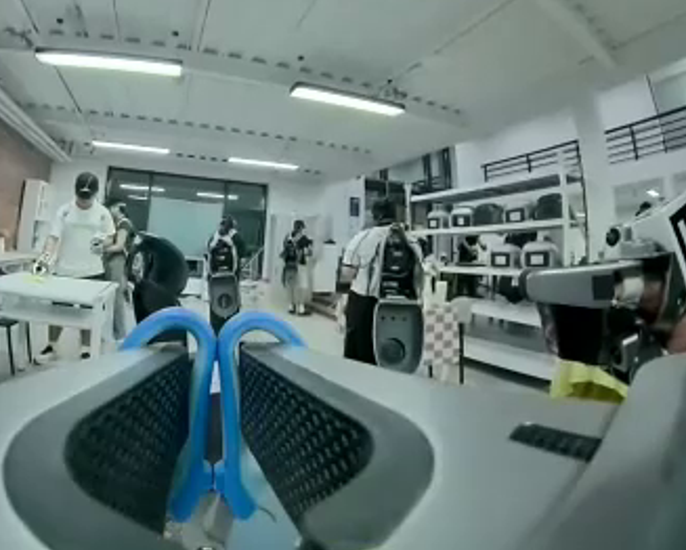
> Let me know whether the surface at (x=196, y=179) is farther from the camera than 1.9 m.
Yes
